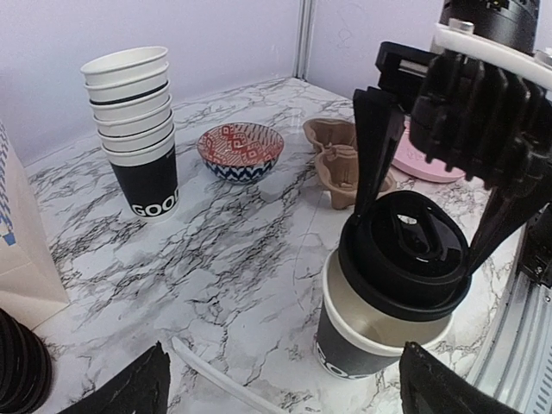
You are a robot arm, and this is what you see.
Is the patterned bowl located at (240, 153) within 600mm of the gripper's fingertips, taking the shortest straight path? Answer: yes
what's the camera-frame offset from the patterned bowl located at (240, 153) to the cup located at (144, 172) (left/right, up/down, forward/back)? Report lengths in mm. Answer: 81mm to the left, 48mm down, 153mm back
